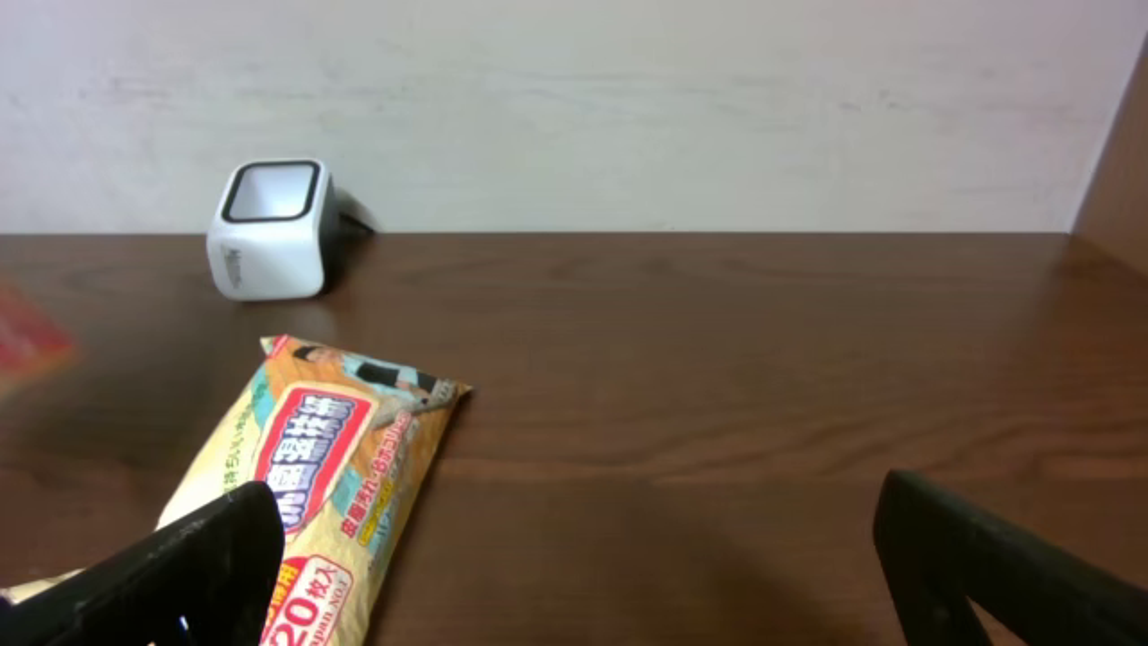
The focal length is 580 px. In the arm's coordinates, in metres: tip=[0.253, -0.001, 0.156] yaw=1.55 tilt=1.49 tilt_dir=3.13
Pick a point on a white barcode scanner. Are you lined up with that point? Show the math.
White barcode scanner: at (273, 234)
Where the gripper would land, going straight down: below the image
Gap right in the image: about -0.241 m
Gap up in the image: about 0.366 m
Image right, in the arm's axes = (cos(yaw), sin(yaw)) = (cos(1.55), sin(1.55)) = (0.021, 1.000)
Image up, in the arm's axes = (-sin(yaw), cos(yaw)) = (-1.000, 0.021)
Move = gap right * image right + gap up * image up = -0.241 * (0.021, 1.000) + 0.366 * (-1.000, 0.021) = (-0.371, -0.233) m
Target = tip + move = (0.253, -0.001) + (-0.371, -0.233) = (-0.118, -0.234) m
Distance to move = sqrt((-0.371)^2 + (-0.233)^2) = 0.438 m
Lined up (within 0.02 m)? 0.438 >= 0.02, so no
